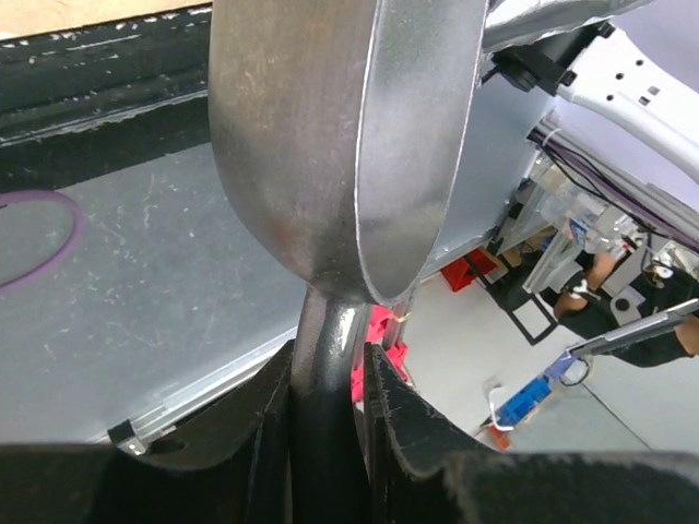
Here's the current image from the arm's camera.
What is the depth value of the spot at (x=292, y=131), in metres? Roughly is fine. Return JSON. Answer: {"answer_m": 0.08}
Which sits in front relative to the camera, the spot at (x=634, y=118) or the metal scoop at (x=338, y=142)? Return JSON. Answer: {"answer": "metal scoop at (x=338, y=142)"}
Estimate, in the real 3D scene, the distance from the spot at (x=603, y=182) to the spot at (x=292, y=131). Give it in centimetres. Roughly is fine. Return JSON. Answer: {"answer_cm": 81}
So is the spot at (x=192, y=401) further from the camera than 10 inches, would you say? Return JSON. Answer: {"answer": true}
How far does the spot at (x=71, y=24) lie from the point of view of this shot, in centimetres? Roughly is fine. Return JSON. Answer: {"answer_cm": 30}
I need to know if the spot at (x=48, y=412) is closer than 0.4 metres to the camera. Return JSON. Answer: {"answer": false}
